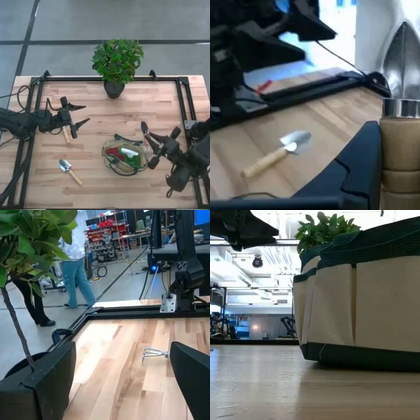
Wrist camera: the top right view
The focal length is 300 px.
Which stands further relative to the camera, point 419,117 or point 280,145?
point 280,145

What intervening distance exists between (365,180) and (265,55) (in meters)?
0.316

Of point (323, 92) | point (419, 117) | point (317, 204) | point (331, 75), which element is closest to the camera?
point (317, 204)

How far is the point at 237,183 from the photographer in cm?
54.0

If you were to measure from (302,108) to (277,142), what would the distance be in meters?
0.145

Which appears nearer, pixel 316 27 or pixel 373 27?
pixel 373 27

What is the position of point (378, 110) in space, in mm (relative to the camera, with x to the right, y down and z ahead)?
(157, 14, 729)

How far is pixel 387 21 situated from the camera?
0.316 feet

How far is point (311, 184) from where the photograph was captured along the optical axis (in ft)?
0.219

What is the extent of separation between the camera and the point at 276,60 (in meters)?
0.364

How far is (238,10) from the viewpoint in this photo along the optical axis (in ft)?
1.332

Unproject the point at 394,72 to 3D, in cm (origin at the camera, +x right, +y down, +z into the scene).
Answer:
(2.7, -1.1, 9.8)

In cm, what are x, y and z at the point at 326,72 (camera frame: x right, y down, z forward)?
(3.7, -10.0, 93.4)

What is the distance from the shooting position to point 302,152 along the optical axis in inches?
23.71

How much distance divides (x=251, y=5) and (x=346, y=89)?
0.488 meters

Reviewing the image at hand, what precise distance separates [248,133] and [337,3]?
4.827 metres

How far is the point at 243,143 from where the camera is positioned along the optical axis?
2.130ft

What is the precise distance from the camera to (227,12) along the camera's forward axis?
16.49 inches

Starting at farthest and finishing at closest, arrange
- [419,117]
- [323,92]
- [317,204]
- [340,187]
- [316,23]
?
[323,92] > [316,23] > [419,117] > [340,187] > [317,204]

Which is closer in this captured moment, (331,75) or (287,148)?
(287,148)

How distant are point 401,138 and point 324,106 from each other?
681mm

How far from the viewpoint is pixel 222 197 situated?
515mm

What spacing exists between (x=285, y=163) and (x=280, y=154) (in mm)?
19
